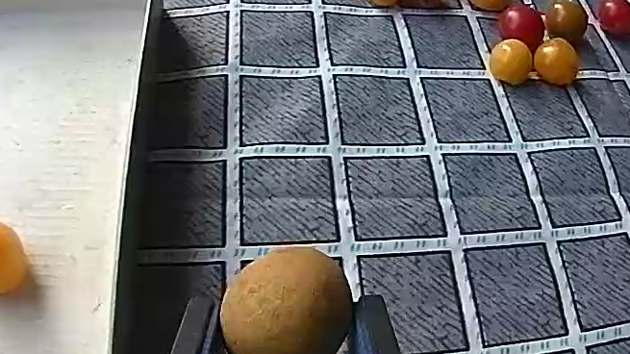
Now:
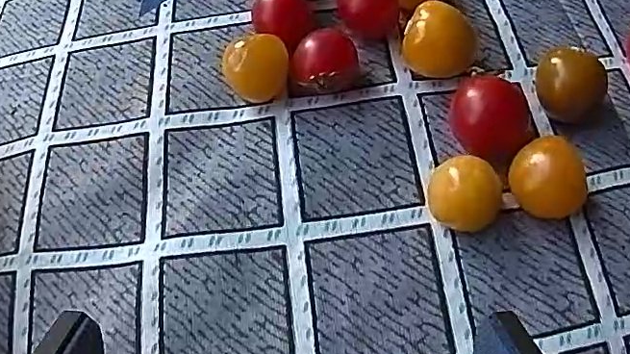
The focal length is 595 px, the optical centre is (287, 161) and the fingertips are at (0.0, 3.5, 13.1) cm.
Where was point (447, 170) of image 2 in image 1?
[501, 46]
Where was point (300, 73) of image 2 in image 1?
out of view
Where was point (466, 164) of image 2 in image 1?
[511, 43]
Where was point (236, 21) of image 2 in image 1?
out of view
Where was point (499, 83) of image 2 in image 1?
[527, 9]
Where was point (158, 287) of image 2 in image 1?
[334, 89]
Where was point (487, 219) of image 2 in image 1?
[522, 78]
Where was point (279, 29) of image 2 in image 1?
out of view
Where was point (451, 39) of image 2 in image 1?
out of view
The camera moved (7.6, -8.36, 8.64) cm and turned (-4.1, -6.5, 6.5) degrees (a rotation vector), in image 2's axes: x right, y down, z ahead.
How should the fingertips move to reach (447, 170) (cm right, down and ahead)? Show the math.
In image 1: (501, 46)
Lens distortion: too large to triangulate
Estimated depth ≈ 14.7 cm
Right of the camera = (x - centre x) × depth / focal length = (447 - 287) × 14.7 / 595 = 4.0 cm
Down from the camera = (y - centre y) × depth / focal length = (170 - 161) × 14.7 / 595 = 0.2 cm
Offset = (right, down, depth) - fingertips = (4.0, 0.2, 14.7) - (0.0, 3.5, 13.1) = (4.0, -3.3, 1.6) cm
Would closing now pinch that exact spot? no
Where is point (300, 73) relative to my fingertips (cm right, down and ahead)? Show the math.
In image 1: out of view, so can't triangulate
Estimated depth ≈ 17.3 cm
Right of the camera = (x - centre x) × depth / focal length = (300 - 287) × 17.3 / 595 = 0.4 cm
Down from the camera = (y - centre y) × depth / focal length = (73 - 161) × 17.3 / 595 = -2.6 cm
Offset = (right, down, depth) - fingertips = (0.4, -2.6, 17.3) - (0.0, 3.5, 13.1) = (0.4, -6.1, 4.2) cm
Would closing now pinch that exact spot? no
